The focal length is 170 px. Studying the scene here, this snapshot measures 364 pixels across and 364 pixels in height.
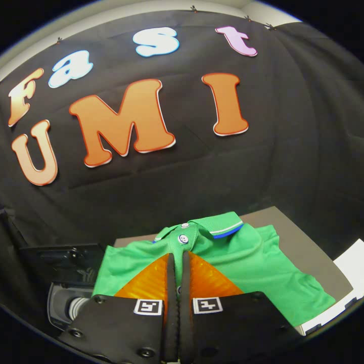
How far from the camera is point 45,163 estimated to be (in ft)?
1.872

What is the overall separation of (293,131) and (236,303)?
86.1cm

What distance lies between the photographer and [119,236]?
2.403 ft

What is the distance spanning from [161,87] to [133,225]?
2.257 ft

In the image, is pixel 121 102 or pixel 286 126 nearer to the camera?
pixel 121 102

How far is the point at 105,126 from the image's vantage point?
56.6 centimetres

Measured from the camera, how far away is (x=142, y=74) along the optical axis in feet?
1.695

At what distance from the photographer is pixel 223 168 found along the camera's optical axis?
68.3cm

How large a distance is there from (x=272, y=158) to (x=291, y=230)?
0.538m

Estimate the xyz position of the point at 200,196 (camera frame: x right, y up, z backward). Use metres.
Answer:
(0.082, -0.071, -0.713)

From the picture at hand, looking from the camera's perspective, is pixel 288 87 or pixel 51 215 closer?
pixel 288 87

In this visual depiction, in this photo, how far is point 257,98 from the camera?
595 millimetres

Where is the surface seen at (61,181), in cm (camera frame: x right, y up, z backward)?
(-54.7, 0.8, -61.1)

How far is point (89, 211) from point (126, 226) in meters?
0.196

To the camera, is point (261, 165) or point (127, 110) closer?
point (127, 110)

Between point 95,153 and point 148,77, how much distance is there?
16.27 inches

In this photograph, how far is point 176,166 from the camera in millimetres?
658

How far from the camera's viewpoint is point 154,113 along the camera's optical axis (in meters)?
0.579

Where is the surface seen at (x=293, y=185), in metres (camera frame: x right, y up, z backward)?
(0.590, -0.016, -0.741)

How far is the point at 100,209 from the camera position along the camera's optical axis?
676 millimetres

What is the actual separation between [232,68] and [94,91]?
59.8 cm
